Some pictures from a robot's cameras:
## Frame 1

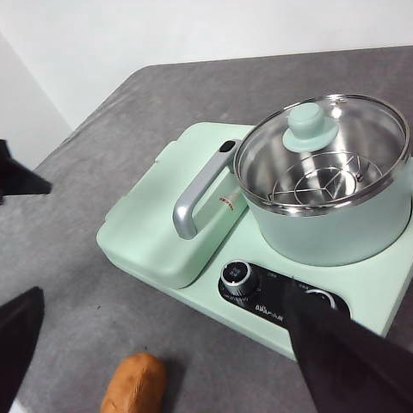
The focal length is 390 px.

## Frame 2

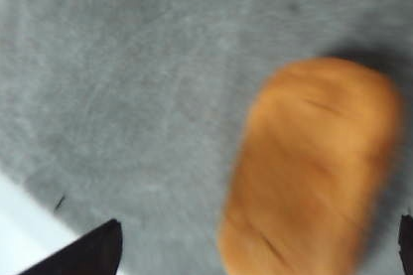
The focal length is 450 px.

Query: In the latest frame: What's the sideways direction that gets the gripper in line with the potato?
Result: Right.
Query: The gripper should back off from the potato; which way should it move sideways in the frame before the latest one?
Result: Right.
